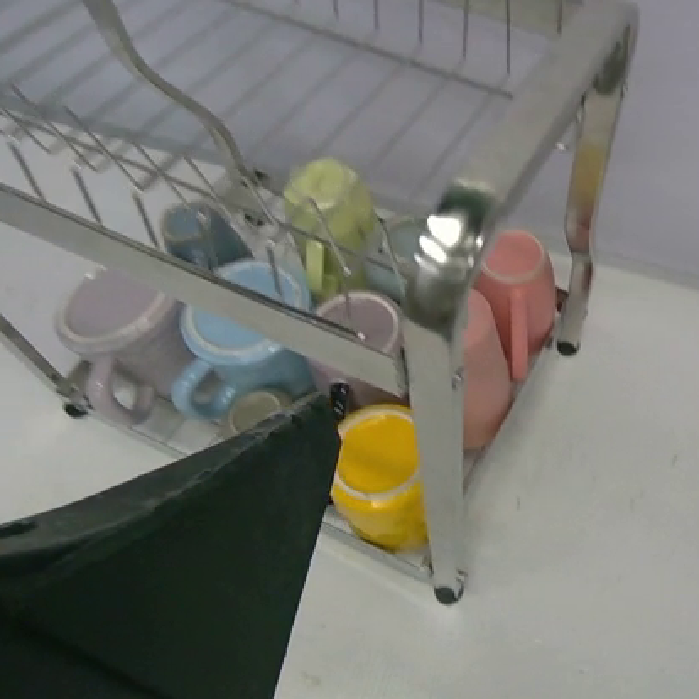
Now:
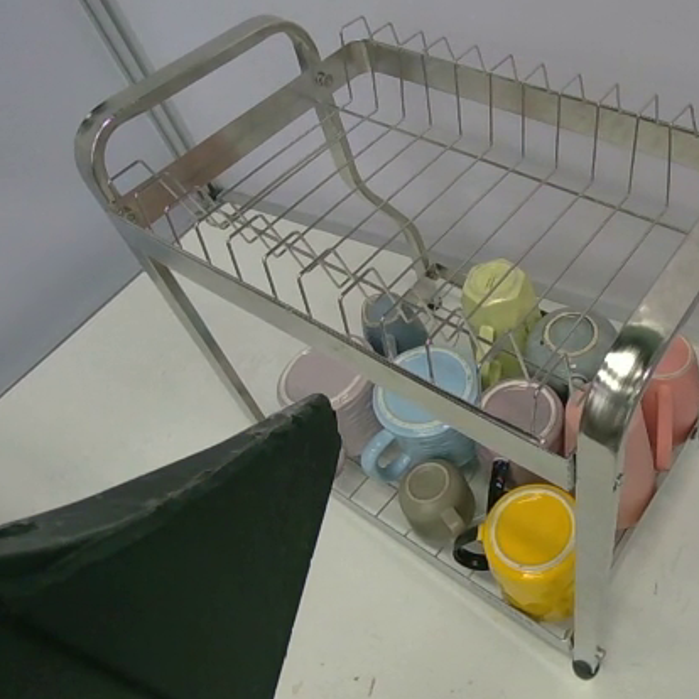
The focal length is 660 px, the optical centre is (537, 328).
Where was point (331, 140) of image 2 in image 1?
[89, 1]
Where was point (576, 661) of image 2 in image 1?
[438, 587]
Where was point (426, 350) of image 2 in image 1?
[246, 264]
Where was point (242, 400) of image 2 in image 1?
[10, 342]
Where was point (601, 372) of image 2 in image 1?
[423, 240]
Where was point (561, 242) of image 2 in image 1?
[399, 144]
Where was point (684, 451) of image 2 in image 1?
[540, 361]
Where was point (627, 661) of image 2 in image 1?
[493, 581]
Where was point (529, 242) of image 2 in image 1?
[363, 145]
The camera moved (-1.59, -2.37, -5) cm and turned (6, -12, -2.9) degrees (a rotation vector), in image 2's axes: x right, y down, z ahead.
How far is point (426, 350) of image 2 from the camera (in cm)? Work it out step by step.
Same point in image 1: (246, 264)
Lens distortion: small
Without the rotation = (246, 264) rotated by (-6, 12, 2.9) degrees = (402, 325)
Disparity in y = 325 - 350 = -25 px
Pixels from centre = 325 - 328 = -3 px
Depth = (focal length · move down - pixels from centre · move ahead) / disparity = (660 · (-2.37) - (-3) · (-5)) / (-25) = (-1564.2 - 15) / (-25) = -1579.2 / (-25) = 63.2 cm
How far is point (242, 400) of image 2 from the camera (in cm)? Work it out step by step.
Same point in image 1: (10, 342)
Lens distortion: too large to triangulate
Depth ≈ 61.7 cm
